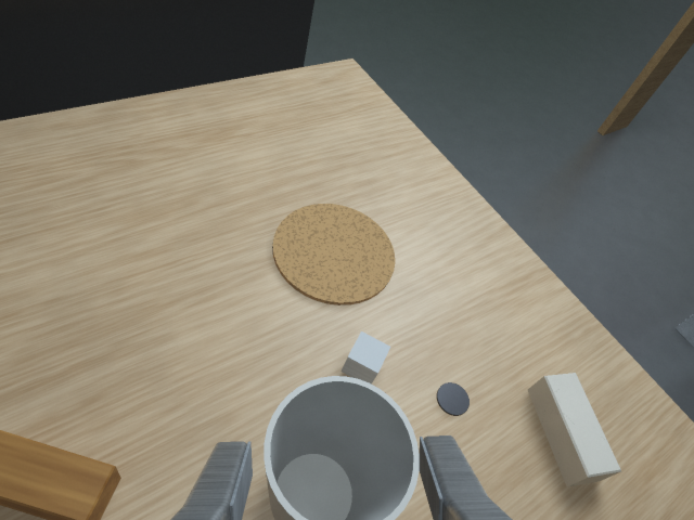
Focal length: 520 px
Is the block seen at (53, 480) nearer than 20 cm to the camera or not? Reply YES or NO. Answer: NO
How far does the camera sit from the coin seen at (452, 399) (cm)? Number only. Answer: 38.3
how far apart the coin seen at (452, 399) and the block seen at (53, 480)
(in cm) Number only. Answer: 25.6
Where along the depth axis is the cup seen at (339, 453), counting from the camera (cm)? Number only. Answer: 32.8
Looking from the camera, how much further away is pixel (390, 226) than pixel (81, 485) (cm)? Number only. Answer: 19.8
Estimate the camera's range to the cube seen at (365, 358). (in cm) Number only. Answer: 36.3
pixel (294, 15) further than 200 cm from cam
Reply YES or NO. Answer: NO
